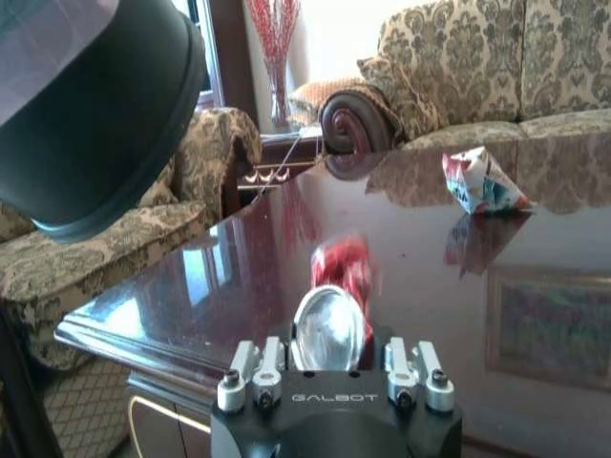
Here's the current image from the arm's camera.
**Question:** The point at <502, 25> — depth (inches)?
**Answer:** 61.4 in

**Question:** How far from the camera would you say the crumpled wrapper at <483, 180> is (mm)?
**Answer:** 387 mm

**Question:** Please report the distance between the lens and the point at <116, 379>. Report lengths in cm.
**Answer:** 81.4 cm

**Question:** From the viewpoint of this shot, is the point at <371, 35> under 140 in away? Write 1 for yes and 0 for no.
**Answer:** 1

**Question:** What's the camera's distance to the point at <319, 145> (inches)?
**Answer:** 62.2 in

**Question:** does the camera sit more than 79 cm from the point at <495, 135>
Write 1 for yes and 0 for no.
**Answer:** 1

